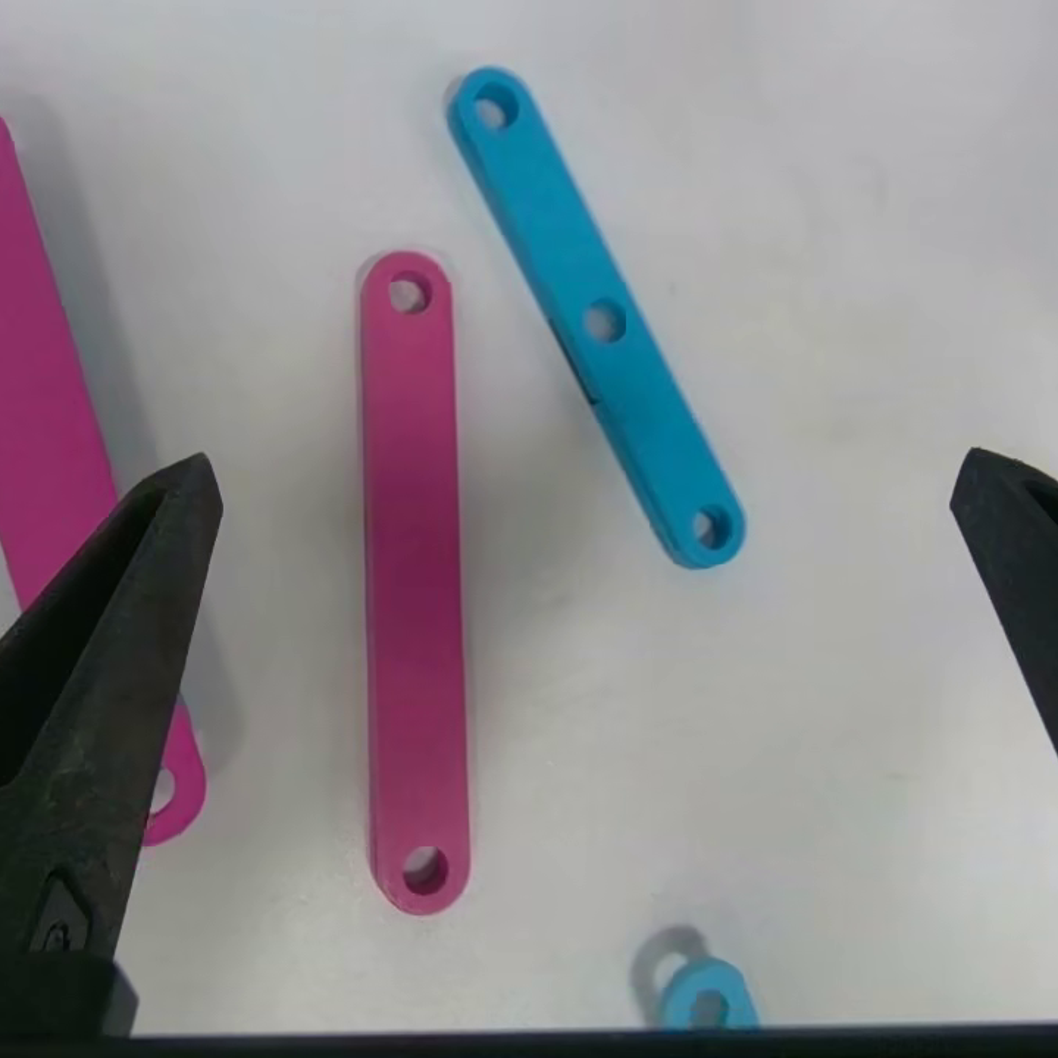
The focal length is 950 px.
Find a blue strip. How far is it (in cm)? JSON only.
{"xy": [509, 149], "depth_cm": 19.6}
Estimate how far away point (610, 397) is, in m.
0.198
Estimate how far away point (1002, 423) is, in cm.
24.7
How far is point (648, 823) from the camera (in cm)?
20.0
